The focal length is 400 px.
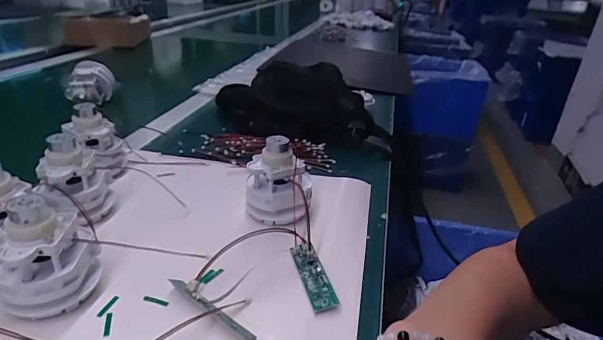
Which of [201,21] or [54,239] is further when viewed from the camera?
[201,21]

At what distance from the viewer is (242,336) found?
0.294 metres

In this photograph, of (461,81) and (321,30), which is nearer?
(321,30)

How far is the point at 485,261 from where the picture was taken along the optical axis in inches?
12.23

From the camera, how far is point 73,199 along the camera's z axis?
1.238 ft

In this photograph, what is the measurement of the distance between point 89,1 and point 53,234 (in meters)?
1.793

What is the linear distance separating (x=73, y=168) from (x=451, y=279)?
344 millimetres

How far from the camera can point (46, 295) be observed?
11.41 inches

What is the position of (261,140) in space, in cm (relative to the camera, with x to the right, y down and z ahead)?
(-5.8, -4.3, 59.2)

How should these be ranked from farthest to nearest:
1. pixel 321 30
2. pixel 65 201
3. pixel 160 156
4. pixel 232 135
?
pixel 321 30
pixel 232 135
pixel 160 156
pixel 65 201

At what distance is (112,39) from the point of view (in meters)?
1.139

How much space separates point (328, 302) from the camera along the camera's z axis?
0.325 meters

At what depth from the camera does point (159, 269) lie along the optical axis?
0.345 m

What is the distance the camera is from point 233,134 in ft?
2.009

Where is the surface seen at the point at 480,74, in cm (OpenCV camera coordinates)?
(111.2, -59.4, 251.2)

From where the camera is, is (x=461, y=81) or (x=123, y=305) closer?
(x=123, y=305)

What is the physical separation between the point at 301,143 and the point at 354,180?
0.351 feet

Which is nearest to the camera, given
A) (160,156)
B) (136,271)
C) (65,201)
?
(136,271)

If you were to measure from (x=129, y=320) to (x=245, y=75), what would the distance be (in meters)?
0.662

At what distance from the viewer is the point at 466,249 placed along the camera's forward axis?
2.623ft

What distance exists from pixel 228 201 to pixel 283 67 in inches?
13.00

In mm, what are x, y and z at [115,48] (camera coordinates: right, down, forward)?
(-530, -345, 1150)

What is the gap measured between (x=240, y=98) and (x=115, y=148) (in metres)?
0.254
